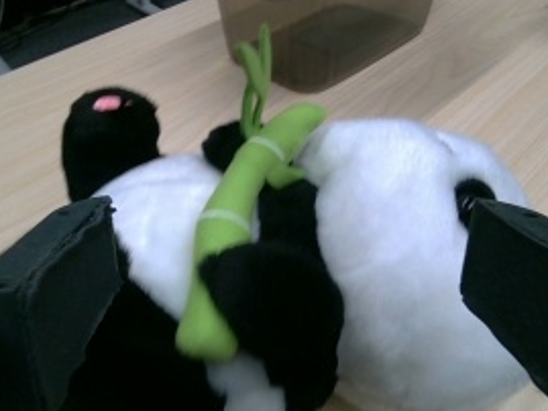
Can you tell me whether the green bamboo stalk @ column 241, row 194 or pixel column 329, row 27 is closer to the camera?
Looking at the green bamboo stalk @ column 241, row 194 and pixel column 329, row 27, the camera sits closer to the green bamboo stalk @ column 241, row 194.

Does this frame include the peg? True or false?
false

